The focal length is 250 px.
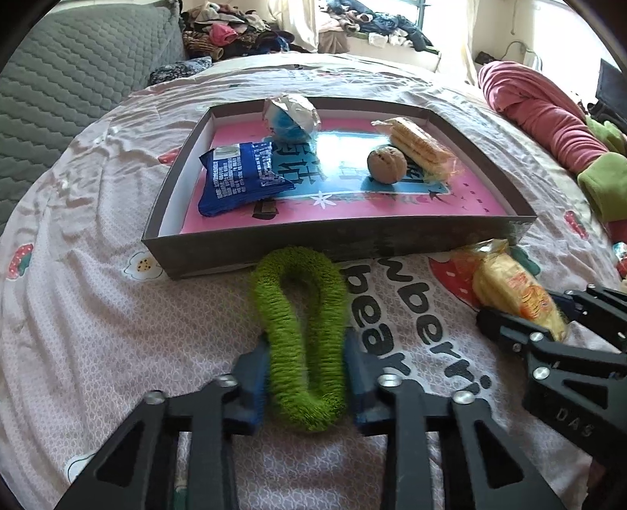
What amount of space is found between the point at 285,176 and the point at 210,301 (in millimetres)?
123

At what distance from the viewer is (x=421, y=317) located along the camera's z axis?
5.06 inches

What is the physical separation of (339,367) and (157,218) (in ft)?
0.46

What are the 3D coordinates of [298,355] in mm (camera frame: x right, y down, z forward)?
(-6, 41, 96)

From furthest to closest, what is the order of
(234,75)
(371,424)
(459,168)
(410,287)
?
(234,75), (459,168), (410,287), (371,424)

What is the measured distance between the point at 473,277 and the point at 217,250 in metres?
0.16

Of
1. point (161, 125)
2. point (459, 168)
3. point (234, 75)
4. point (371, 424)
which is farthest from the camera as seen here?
point (234, 75)

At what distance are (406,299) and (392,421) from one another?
0.284ft

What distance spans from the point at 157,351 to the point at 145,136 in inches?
13.08

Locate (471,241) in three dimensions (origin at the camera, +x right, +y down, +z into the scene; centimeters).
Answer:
(11.7, -1.2, 15.6)

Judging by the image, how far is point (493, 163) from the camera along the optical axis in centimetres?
20.2

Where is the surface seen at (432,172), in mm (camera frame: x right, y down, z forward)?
(114, -81, 209)

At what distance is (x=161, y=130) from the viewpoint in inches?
11.09

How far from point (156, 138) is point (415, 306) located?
1.195 feet

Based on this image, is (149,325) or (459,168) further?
(459,168)

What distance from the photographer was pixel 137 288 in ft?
0.42

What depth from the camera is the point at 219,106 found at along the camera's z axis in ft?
0.84

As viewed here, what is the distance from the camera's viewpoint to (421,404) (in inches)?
2.40

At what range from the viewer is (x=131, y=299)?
0.405 feet

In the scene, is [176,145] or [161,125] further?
[161,125]

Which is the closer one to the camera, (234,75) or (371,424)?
(371,424)

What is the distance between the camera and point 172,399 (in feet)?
0.21

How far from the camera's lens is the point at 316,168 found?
21.0cm
